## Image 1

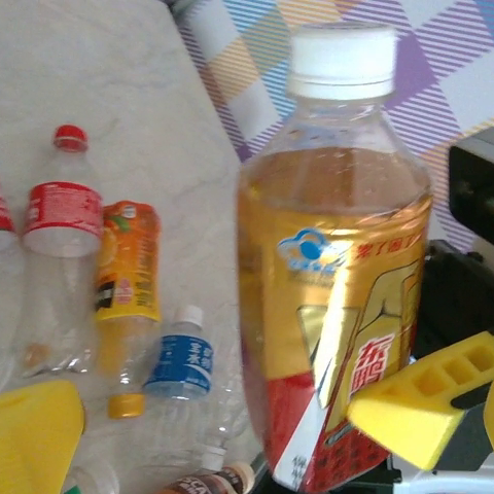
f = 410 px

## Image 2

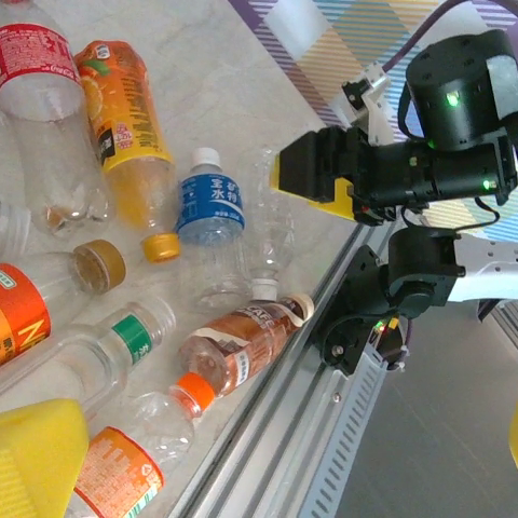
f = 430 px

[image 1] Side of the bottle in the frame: right.
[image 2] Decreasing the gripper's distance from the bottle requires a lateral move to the left.
